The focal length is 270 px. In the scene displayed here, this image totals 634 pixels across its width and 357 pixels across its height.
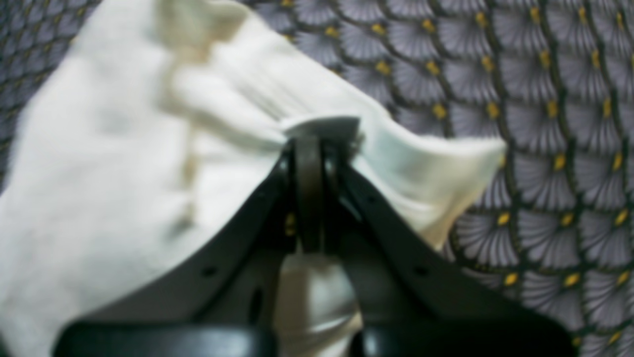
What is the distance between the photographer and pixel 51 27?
0.681 feet

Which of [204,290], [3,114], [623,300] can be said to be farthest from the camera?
[3,114]

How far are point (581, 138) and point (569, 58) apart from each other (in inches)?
1.75

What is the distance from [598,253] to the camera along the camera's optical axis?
128mm

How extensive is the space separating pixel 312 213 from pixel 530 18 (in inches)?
6.53

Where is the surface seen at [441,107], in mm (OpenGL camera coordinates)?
(67, 39, -148)

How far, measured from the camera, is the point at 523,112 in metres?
0.142

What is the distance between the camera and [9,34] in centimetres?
21.5

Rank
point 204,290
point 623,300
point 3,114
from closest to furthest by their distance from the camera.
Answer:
point 204,290 → point 623,300 → point 3,114

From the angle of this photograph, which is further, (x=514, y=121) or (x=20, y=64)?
(x=20, y=64)

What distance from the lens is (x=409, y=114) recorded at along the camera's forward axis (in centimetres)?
15.0

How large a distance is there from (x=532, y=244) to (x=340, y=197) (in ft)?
0.362

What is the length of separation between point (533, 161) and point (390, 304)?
12.6 cm

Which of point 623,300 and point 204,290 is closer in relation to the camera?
point 204,290

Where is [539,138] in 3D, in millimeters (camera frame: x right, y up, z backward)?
(114, 21, -139)

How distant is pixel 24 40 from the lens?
0.211m

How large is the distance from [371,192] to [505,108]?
10.8 cm

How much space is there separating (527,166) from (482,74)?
0.179 feet

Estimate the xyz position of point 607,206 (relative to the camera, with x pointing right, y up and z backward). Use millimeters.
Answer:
(142, -13, -130)

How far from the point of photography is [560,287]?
0.128 metres

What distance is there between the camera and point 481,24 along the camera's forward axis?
153 millimetres

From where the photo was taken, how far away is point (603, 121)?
136 mm

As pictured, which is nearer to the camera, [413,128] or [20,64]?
[413,128]
